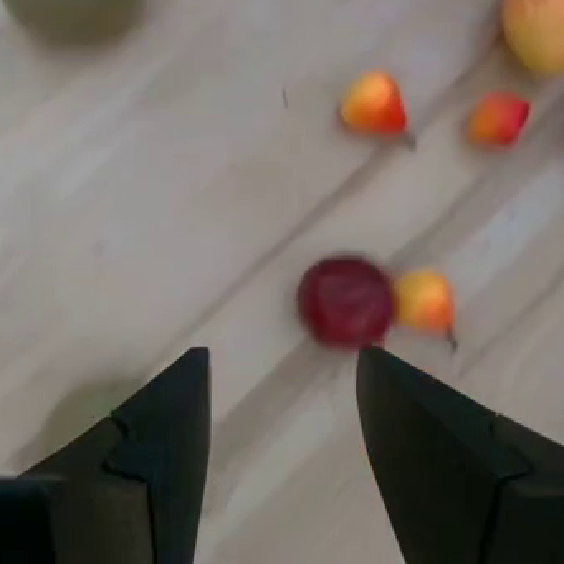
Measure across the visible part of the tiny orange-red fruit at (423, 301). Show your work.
Actual size ≈ 3.3 cm
Edge pixels: (422, 268), (425, 332)
Size in pixels = √((425 - 422)² + (332 - 268)²) = 64 px
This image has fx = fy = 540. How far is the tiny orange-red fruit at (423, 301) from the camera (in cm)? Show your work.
Depth = focal length · actual size / size in pixels = 540 · 3.3 / 64 = 27.8 cm
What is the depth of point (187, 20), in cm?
29.9
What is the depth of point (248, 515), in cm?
28.1
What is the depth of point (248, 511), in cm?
28.1
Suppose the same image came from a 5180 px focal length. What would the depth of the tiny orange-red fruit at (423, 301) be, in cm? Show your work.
Depth = focal length · actual size / size in pixels = 5180 · 3.3 / 64 = 267.1 cm
